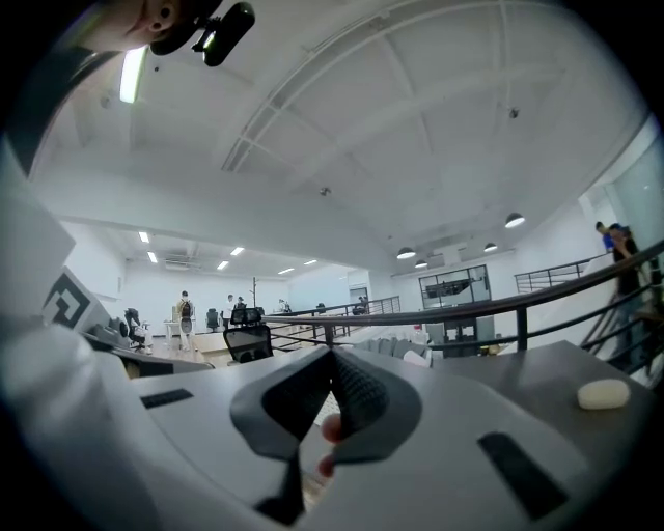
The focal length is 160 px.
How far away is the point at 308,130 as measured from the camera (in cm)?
195.8

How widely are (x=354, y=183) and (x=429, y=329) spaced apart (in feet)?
24.866

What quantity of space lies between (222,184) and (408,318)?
3.071m

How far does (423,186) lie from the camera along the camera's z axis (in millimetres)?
3304

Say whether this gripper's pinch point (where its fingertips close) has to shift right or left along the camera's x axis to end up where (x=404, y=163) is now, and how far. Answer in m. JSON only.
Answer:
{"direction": "right", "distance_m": 1.464}

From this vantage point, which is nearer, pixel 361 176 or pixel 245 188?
pixel 245 188

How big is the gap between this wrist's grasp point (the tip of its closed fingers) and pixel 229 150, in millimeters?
2935

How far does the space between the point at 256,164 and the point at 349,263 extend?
3.248 metres

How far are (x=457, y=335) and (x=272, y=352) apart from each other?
27.490 feet

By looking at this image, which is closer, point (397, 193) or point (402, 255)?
point (397, 193)

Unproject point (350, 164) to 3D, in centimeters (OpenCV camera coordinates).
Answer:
(32.4, -207.4, 277.1)

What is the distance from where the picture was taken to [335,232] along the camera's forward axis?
4045mm

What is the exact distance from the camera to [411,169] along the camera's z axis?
2.879m

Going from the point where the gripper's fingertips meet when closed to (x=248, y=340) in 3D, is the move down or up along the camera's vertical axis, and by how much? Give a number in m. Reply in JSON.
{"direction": "down", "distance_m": 0.718}

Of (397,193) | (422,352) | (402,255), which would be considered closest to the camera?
(422,352)

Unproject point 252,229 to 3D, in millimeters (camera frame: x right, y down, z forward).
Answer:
(-1377, -668, 2458)

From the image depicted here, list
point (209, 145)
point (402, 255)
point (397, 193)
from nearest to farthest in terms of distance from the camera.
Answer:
point (209, 145)
point (397, 193)
point (402, 255)

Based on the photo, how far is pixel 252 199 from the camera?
2.462 meters

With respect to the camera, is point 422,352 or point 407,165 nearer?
point 422,352

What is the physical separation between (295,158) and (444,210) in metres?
4.403

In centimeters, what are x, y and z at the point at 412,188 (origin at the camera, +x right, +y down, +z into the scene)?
(194.5, -200.3, 341.0)

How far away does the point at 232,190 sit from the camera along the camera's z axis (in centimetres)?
219.4

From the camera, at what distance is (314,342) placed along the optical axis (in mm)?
1481

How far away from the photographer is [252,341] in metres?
1.511

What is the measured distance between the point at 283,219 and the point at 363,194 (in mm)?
2038

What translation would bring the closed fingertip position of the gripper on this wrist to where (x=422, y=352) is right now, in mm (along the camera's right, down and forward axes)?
(294, 216, 328)

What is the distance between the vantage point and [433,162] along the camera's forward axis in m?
2.634
